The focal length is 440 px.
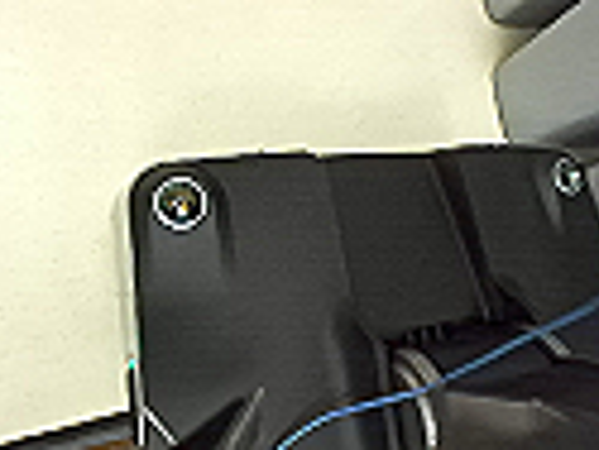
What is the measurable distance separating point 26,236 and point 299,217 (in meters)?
0.449

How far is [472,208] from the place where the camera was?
0.562 meters

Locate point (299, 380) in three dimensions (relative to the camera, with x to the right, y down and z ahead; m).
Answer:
(0.000, 0.157, 0.437)

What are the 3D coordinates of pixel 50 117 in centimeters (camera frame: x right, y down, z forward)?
(-39.4, -17.1, 71.0)

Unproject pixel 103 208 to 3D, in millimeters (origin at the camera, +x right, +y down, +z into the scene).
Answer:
(-311, -27, 707)

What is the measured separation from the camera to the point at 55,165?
2.298 ft

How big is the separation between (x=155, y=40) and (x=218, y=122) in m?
0.176

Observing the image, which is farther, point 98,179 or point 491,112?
point 491,112

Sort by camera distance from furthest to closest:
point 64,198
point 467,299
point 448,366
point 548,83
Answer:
point 548,83 → point 64,198 → point 467,299 → point 448,366

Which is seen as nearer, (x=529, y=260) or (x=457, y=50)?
(x=529, y=260)

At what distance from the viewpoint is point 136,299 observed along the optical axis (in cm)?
43.4

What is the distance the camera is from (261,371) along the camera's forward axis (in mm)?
436

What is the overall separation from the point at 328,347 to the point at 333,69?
1.980 ft

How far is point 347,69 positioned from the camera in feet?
2.866

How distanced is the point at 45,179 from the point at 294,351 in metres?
0.502

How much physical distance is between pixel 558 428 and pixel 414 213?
0.371 meters

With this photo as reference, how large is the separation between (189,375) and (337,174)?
0.983 ft

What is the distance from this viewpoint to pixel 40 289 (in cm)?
66.6

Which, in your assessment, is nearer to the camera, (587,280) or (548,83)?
(587,280)

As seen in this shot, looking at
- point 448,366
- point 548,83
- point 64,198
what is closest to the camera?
point 448,366

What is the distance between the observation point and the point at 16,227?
26.56 inches

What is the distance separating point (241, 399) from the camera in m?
0.334

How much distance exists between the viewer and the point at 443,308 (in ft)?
1.751
